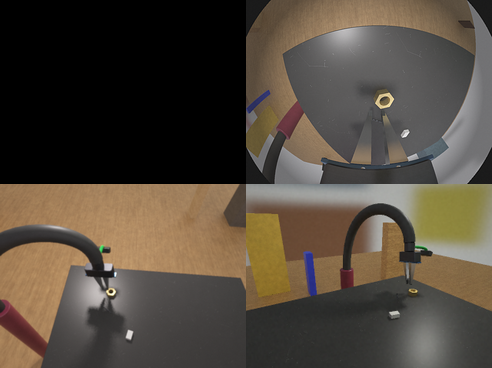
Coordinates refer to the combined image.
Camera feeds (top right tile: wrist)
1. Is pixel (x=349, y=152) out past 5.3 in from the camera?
Yes
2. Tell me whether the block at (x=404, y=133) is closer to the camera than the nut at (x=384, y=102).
No
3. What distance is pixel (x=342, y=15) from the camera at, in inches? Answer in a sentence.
From the viewpoint of this photo, pixel (x=342, y=15) is 25.0 in away.
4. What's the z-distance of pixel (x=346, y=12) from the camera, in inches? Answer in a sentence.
Seen from the camera, pixel (x=346, y=12) lies at a depth of 24.3 in.
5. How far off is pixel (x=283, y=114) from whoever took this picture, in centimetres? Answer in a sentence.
The distance from the camera to pixel (x=283, y=114) is 109.2 cm.
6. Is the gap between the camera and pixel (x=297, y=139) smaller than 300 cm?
Yes
